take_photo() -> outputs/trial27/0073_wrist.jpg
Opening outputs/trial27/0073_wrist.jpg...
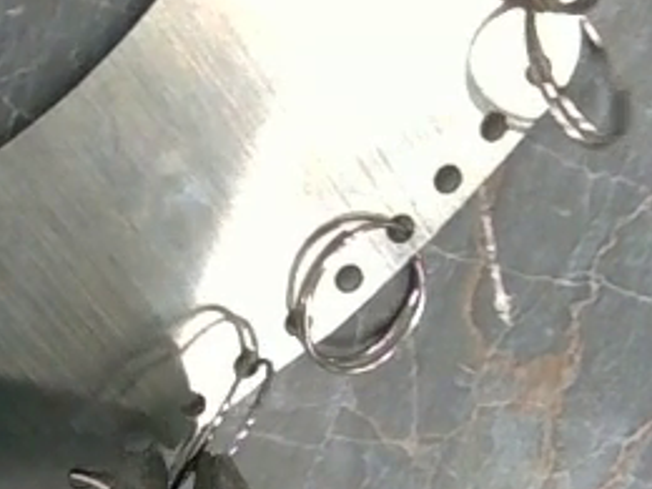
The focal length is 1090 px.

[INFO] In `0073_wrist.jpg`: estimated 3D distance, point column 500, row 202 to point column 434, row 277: 0.014m
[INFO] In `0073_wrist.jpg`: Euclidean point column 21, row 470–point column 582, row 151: 0.095m
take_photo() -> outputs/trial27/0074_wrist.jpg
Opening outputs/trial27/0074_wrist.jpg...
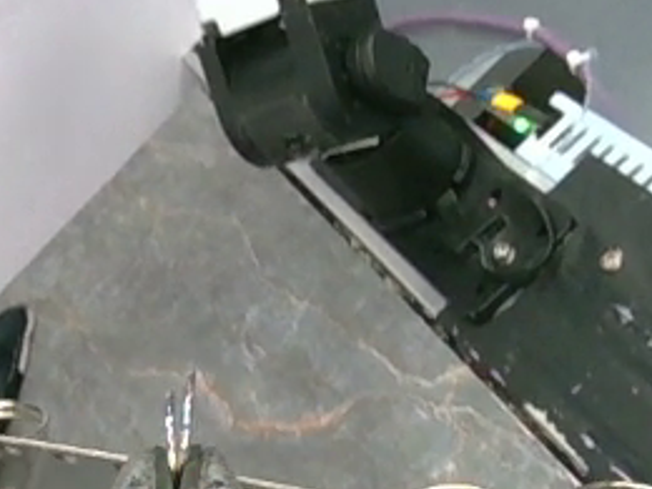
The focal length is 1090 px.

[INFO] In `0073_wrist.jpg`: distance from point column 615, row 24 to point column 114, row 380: 0.087m
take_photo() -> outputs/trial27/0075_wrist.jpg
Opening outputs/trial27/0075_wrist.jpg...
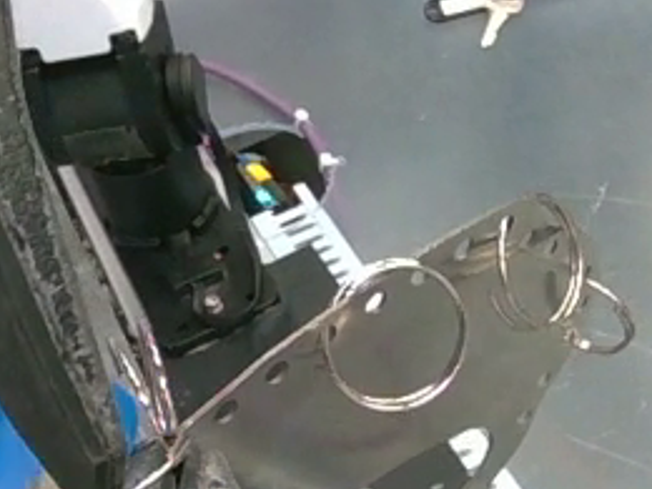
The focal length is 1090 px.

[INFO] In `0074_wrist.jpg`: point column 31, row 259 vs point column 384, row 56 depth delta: 0.356m
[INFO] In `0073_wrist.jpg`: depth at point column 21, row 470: 0.150m
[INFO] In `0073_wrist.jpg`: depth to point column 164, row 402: 0.155m
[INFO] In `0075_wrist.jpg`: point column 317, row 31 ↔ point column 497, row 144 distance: 0.168m
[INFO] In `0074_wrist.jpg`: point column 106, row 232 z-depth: 0.785m
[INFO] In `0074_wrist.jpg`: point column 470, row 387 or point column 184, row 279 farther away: Point column 184, row 279
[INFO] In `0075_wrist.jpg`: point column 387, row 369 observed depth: 0.166m
